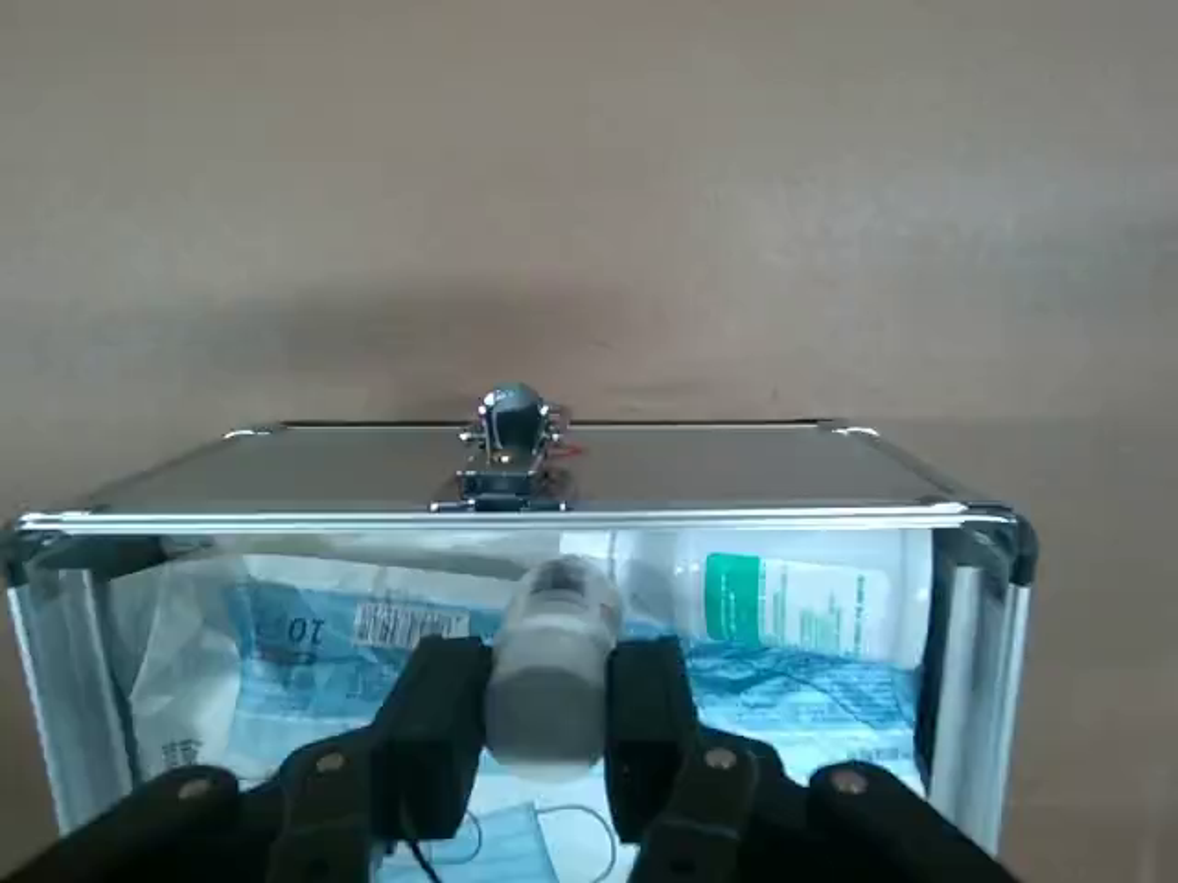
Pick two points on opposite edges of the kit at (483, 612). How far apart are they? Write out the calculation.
True size ≈ 25.1 cm
Edge pixels: (12, 603), (1026, 623)
Apparent size = √((1026 − 12)² + (623 − 603)²) = 1014 px
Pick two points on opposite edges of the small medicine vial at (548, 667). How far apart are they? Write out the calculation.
True size ≈ 2.1 cm
Edge pixels: (494, 660), (605, 675)
Apparent size = √((605 − 494)² + (675 − 660)²) = 112 px
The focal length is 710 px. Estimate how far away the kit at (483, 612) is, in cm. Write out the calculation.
Distance from the camera = focal length × true size ÷ apparent size = 710 × 25.1 ÷ 1014 = 17.6 cm
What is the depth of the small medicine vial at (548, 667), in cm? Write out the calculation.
Distance from the camera = focal length × true size ÷ apparent size = 710 × 2.1 ÷ 112 = 13.3 cm
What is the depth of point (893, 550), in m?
0.17
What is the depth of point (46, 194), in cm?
27.1
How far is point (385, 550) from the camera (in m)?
0.21
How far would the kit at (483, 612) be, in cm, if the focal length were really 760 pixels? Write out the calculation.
Distance from the camera = focal length × true size ÷ apparent size = 760 × 25.1 ÷ 1014 = 18.8 cm
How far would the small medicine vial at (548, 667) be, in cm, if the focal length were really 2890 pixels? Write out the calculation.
Distance from the camera = focal length × true size ÷ apparent size = 2890 × 2.1 ÷ 112 = 54.2 cm
